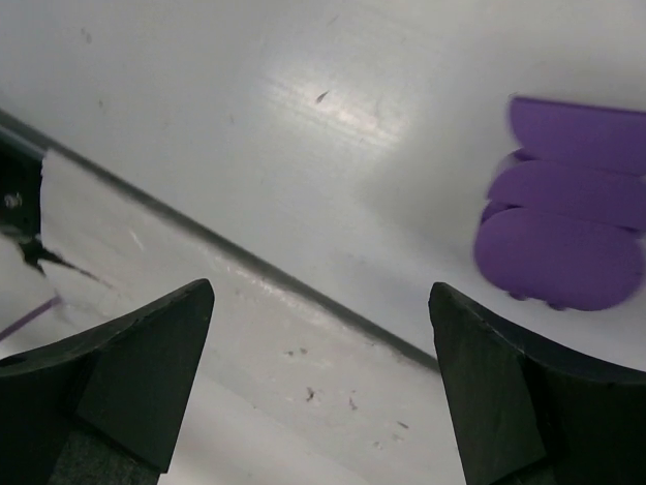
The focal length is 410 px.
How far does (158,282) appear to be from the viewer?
1.016 ft

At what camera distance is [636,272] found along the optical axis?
148mm

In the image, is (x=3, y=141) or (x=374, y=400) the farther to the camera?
(x=3, y=141)

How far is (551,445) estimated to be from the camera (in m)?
0.064

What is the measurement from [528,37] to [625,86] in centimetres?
4.2

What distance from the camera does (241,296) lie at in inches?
10.94

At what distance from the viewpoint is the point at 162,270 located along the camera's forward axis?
30.2 cm

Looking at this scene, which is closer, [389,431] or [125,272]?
[389,431]

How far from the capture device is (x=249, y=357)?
0.979ft

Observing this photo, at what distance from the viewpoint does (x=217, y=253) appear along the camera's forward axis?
0.897ft

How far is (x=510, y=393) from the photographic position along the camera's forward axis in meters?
0.079

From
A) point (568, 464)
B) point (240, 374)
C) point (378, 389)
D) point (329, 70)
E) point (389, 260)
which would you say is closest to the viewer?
point (568, 464)

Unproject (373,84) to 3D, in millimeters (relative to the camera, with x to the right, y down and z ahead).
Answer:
(24, -76, 192)

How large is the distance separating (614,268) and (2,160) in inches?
15.88

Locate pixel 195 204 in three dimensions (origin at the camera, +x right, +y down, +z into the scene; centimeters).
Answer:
(-8.3, -2.5, 26.8)

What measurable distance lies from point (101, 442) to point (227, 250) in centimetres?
19.3

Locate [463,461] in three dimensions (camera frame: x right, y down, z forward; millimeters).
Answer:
(38, 60, 109)

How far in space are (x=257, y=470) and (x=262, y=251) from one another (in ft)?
0.759

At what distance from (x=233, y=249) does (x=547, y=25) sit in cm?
20.7

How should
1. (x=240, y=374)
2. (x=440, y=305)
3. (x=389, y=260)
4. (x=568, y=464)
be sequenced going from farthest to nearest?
(x=240, y=374) → (x=389, y=260) → (x=440, y=305) → (x=568, y=464)

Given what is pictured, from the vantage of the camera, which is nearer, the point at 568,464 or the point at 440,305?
the point at 568,464

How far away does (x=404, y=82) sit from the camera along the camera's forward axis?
18.6cm

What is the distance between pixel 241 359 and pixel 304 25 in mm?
226
